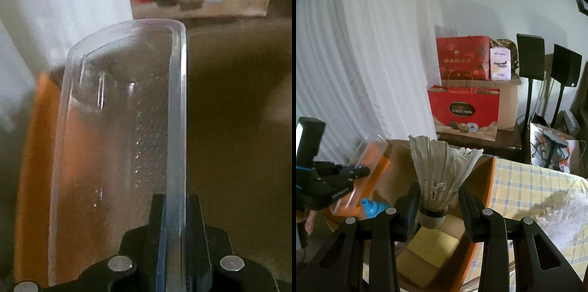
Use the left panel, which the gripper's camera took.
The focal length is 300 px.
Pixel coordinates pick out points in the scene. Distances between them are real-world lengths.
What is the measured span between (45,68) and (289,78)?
202mm

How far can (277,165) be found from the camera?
0.217 m

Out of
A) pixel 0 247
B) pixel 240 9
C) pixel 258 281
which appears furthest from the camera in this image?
pixel 240 9

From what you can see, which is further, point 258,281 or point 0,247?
point 0,247

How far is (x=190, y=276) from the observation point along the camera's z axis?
0.072 m

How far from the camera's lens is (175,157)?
11.6 centimetres

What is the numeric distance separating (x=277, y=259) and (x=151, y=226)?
5.35 inches

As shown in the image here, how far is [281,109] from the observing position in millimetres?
234

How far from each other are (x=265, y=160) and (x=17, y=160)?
262 millimetres

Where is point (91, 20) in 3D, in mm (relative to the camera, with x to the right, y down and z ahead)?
(-70, -154, 350)

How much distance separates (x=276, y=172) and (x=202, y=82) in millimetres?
89

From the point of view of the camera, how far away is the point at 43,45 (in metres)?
0.226

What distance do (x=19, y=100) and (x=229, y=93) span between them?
0.199 meters

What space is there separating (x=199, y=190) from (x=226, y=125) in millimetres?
60

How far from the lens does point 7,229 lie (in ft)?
1.190

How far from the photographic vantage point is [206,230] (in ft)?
0.306

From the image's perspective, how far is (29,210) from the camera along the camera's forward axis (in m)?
0.142

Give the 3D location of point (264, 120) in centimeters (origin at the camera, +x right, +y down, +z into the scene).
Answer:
(9.7, -2.1, 23.6)

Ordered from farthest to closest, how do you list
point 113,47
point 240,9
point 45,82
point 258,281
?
point 240,9, point 45,82, point 113,47, point 258,281

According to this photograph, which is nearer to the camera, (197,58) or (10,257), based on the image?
(197,58)

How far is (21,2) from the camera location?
18.8 cm

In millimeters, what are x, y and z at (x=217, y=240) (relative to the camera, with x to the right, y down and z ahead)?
(21, 30, 88)

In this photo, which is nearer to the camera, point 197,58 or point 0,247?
point 197,58
